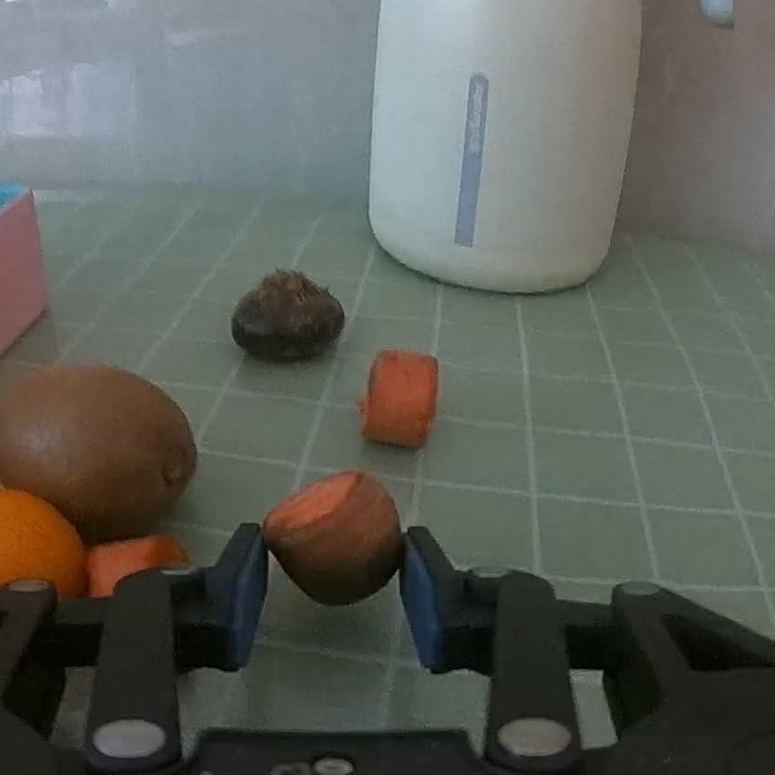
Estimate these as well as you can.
**Question:** Cutting a strip off one side of this photo to lose the kiwi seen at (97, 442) but keep the small dark fruit seen at (286, 317), which side should I cut, left or right?
1) left 2) right
**Answer:** 1) left

**Question:** If you convert top-origin pixel y to y-up coordinates using y' = height - y, which has the smaller y', the kiwi or the small dark fruit seen at (286, 317)?
1) the small dark fruit 2) the kiwi
**Answer:** 2) the kiwi

**Question:** Suppose the small dark fruit seen at (286, 317) gets packed so it sits right over the kiwi. In the photo, does the small dark fruit seen at (286, 317) move right or left?
1) right 2) left
**Answer:** 2) left

**Question:** A list sorted from nearest to farthest from the camera puts the small dark fruit seen at (286, 317) before the kiwi. Is that order correct or wrong?
1) wrong 2) correct
**Answer:** 1) wrong

